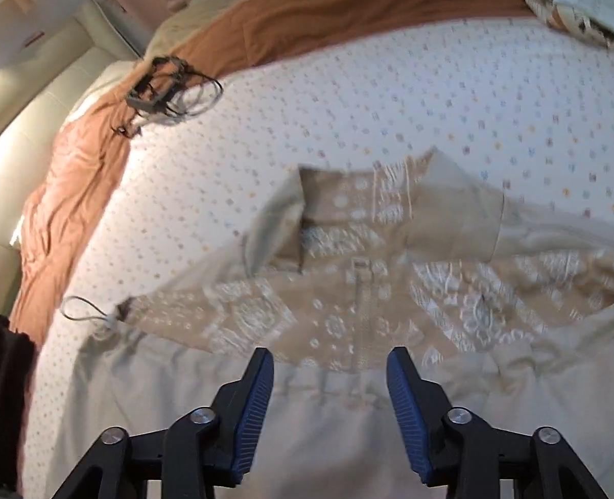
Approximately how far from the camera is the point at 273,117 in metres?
0.422

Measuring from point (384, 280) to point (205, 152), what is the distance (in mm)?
375

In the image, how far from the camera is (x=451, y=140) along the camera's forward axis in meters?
0.254

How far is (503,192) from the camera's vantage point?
0.662ft

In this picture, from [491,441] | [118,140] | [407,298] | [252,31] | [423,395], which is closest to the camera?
[491,441]

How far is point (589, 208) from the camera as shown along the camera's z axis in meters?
0.159

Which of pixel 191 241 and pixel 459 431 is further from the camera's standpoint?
pixel 191 241

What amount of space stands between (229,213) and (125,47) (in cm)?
157.4

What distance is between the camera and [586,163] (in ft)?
0.582

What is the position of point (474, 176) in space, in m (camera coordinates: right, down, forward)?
(0.132, -0.061, 0.222)

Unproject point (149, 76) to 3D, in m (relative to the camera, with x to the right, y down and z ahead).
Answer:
(-0.372, -0.411, 0.595)

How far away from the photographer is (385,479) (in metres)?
0.132

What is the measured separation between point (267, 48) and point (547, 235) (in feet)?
2.006

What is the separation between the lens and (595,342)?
0.117 m

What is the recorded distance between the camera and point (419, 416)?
7.6cm

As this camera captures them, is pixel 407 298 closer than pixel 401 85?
Yes

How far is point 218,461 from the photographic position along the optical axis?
0.196 ft

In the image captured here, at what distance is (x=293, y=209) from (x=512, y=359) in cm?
19.9

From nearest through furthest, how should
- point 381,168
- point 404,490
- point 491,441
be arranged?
point 491,441 < point 404,490 < point 381,168

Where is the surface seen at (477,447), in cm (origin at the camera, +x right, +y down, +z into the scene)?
(4.2, 4.8, 5.8)

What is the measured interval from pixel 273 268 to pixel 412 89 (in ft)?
0.874

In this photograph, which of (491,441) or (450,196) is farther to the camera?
(450,196)

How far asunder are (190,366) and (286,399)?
0.096m
